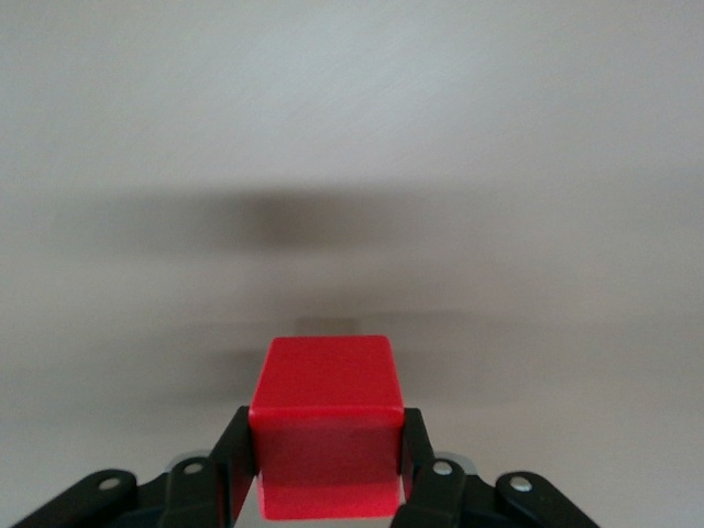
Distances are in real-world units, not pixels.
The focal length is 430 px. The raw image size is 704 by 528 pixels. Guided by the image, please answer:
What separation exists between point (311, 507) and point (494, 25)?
0.205m

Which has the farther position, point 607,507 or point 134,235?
point 607,507

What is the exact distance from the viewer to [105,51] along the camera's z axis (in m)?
0.173

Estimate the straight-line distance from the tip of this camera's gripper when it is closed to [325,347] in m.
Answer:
0.032

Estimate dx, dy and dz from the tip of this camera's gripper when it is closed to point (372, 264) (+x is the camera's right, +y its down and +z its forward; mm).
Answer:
(19, -64, 44)

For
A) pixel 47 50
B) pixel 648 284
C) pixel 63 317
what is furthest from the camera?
pixel 648 284

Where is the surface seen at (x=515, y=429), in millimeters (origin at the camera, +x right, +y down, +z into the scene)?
(91, 92, 242)

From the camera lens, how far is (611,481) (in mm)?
258

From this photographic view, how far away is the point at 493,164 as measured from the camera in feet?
0.653

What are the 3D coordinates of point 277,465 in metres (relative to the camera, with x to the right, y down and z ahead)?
(-0.026, 0.065, 0.140)

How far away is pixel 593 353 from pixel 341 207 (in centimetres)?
16.0

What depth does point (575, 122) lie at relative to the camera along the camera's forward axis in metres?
0.196

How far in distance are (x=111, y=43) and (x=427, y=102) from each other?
0.439 ft

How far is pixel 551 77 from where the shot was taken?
19.0 centimetres

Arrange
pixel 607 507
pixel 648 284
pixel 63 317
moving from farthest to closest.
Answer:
pixel 607 507
pixel 648 284
pixel 63 317

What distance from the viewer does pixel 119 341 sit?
208 millimetres

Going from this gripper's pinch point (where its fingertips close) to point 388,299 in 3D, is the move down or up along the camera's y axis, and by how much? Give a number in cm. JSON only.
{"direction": "up", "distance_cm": 4.7}

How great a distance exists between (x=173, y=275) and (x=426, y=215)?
0.405 ft

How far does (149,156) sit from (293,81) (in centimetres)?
7.1

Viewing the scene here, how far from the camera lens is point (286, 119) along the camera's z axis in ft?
0.610

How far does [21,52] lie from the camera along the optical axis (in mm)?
171

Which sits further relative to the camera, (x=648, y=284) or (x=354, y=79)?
(x=648, y=284)

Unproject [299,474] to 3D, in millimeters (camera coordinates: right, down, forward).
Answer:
(-19, 69, 141)

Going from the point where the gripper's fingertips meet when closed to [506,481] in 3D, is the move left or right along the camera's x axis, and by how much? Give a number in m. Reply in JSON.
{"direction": "right", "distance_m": 0.048}

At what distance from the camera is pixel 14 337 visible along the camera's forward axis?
20.4 centimetres

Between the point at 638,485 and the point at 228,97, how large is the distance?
319 mm
